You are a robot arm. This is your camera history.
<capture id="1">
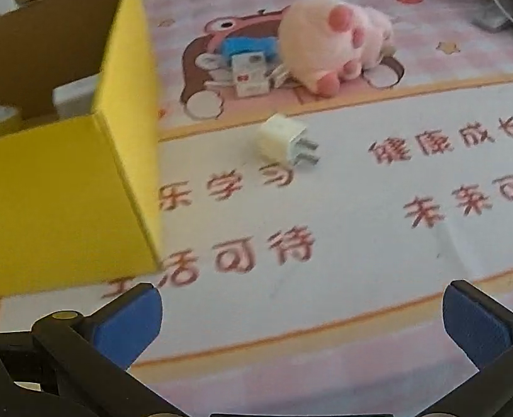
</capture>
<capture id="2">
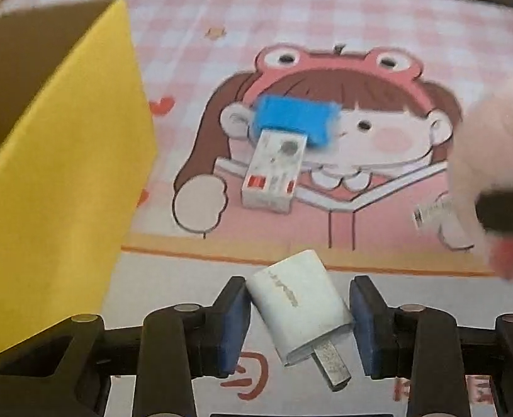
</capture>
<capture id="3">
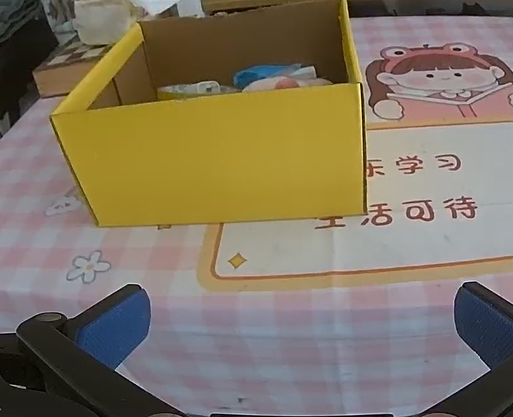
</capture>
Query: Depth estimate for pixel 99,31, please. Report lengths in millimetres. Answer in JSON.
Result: {"value_mm": 647}
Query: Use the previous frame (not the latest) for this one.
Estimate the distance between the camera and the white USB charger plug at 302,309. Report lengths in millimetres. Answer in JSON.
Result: {"value_mm": 135}
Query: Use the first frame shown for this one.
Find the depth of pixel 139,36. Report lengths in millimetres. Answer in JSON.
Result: {"value_mm": 331}
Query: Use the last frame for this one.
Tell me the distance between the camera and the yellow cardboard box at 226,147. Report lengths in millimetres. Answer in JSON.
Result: {"value_mm": 340}
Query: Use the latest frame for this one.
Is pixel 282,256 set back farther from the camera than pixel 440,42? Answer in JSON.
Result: {"value": false}
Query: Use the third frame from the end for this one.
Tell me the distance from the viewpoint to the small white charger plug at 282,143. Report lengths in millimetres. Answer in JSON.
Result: {"value_mm": 319}
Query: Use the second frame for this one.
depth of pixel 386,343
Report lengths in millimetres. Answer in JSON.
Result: {"value_mm": 96}
